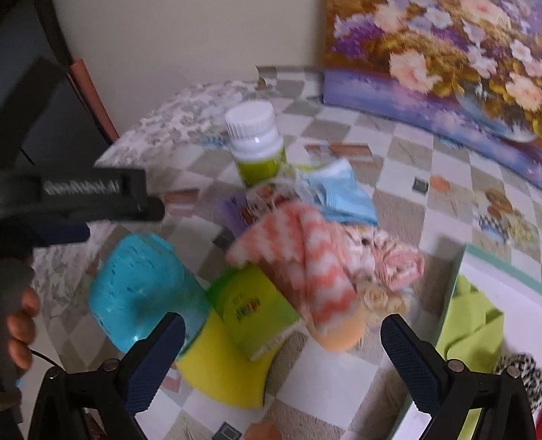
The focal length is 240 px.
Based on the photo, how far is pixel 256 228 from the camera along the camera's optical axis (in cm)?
17.9

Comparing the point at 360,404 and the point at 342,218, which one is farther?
the point at 342,218

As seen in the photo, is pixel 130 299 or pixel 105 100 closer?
pixel 130 299

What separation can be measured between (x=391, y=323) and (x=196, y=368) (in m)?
0.147

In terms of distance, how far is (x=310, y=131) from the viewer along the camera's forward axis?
0.357 metres

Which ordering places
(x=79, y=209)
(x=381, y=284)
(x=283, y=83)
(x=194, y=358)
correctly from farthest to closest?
(x=283, y=83)
(x=381, y=284)
(x=194, y=358)
(x=79, y=209)

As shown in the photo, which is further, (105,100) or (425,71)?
(105,100)

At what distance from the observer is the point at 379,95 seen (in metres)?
0.336

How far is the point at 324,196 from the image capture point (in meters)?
0.193

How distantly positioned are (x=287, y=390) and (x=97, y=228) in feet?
1.228

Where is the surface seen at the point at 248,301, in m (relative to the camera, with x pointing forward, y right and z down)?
(0.156, -0.015, 0.055)

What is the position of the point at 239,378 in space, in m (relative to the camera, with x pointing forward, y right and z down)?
(0.145, -0.025, 0.114)

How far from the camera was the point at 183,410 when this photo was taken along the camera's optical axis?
0.510 feet

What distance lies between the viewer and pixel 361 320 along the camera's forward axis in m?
0.173

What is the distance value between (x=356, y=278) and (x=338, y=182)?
3.63 inches

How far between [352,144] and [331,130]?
48 mm

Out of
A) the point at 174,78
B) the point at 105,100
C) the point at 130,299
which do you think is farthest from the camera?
the point at 105,100

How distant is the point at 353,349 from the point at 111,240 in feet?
1.144

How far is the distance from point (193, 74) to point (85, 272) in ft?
2.130

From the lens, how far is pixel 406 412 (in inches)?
4.11

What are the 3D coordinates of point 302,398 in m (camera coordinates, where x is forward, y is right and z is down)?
(0.152, 0.025, 0.144)

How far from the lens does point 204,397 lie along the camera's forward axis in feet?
0.533

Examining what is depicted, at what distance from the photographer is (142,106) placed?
2.960ft
